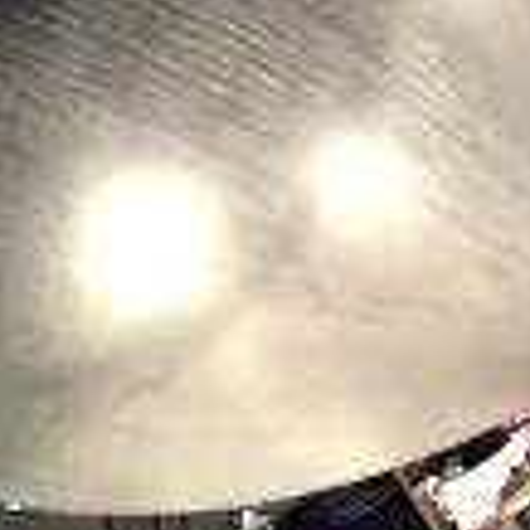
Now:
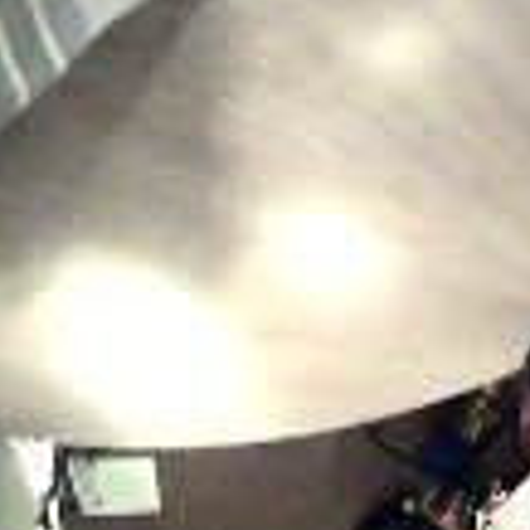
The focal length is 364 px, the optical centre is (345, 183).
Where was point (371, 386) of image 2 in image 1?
[377, 456]
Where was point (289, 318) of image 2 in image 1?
[295, 421]
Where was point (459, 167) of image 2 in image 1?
out of view
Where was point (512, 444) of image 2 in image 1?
hidden
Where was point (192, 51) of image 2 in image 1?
[153, 0]
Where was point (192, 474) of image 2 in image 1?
hidden
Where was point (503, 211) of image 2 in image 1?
out of view
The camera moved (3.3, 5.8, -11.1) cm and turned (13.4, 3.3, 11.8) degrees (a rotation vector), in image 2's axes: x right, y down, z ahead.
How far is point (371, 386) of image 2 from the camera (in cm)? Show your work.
Same point in image 1: (377, 456)
Lens distortion: too large to triangulate
Estimated depth ≈ 28.2 cm
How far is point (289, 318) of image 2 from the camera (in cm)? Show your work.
Same point in image 1: (295, 421)
Lens distortion: too large to triangulate
Estimated depth ≈ 23.3 cm
